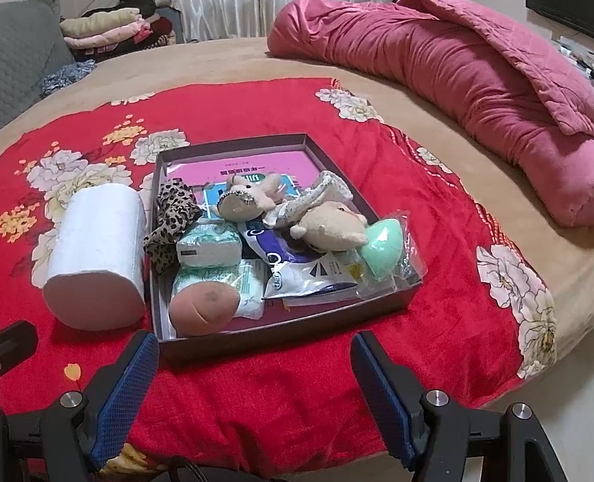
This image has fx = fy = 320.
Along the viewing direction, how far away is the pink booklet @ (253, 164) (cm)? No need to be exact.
43 cm

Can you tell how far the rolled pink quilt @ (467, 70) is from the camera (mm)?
553 mm

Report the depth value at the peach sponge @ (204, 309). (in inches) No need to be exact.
8 in

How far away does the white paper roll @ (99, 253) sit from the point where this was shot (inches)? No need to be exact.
8 in

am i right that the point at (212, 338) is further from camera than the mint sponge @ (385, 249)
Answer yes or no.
no

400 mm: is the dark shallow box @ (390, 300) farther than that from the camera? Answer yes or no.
no

